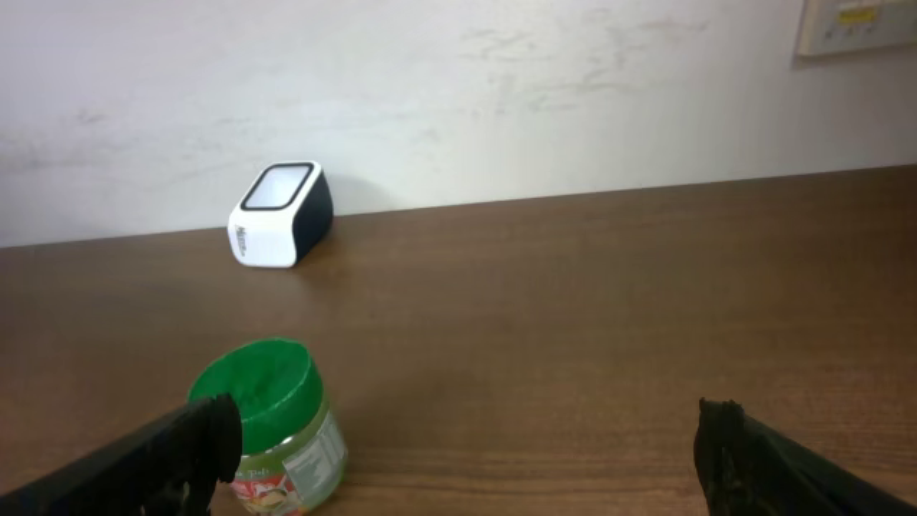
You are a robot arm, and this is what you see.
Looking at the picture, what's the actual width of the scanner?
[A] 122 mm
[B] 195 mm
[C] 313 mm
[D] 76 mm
A
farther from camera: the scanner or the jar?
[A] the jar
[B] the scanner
B
